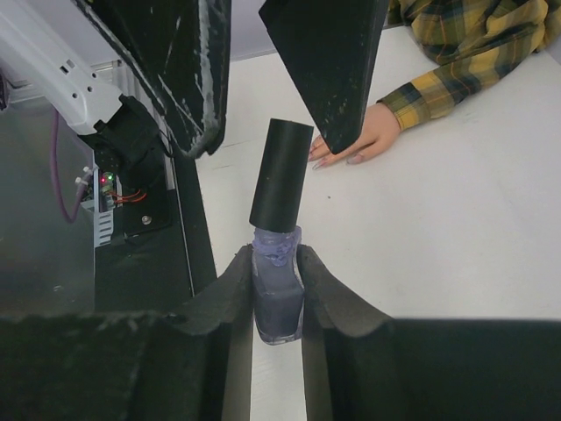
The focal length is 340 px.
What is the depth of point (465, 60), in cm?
58.4
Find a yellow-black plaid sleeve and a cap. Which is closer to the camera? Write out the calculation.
Yellow-black plaid sleeve: at (503, 34), depth ≈ 58.8 cm
Cap: at (277, 196), depth ≈ 11.1 cm
Comparison: 11.1 < 58.8
Closer: cap
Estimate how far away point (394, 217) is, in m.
0.499
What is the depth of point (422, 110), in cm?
54.8
